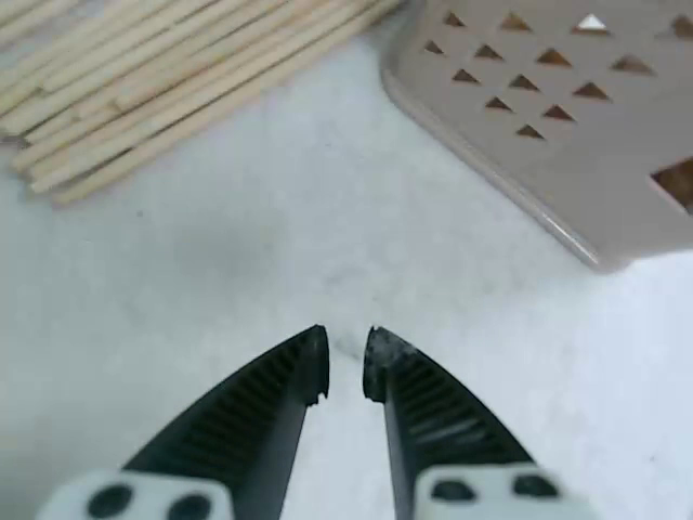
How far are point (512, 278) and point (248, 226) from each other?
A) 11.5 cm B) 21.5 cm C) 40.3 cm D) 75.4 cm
A
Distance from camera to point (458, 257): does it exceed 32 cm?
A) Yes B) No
B
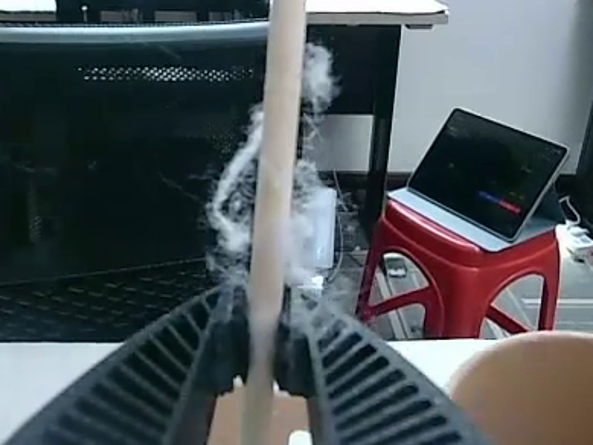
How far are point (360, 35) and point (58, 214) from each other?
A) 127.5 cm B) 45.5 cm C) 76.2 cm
A
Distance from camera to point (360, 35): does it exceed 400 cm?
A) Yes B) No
B
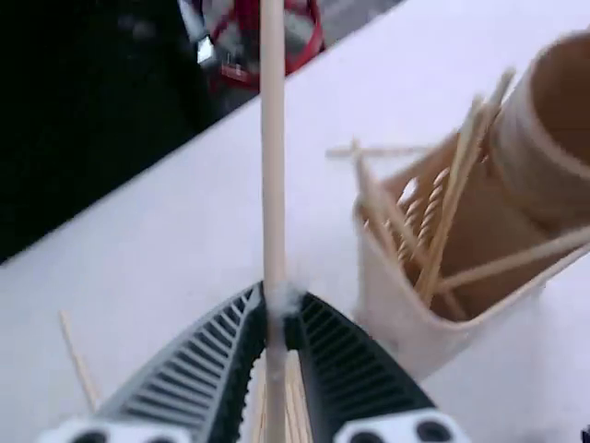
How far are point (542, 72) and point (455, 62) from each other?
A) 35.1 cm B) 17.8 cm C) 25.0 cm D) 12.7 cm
C
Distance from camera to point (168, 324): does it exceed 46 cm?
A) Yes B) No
B
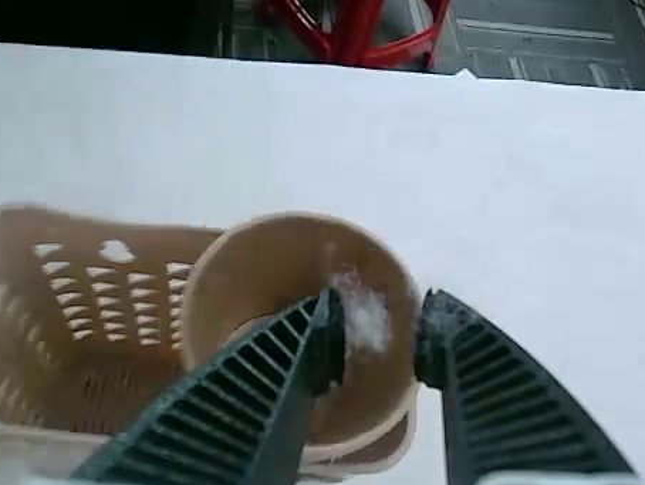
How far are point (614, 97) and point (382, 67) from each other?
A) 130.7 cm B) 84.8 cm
B
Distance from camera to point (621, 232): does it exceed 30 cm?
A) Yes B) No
A
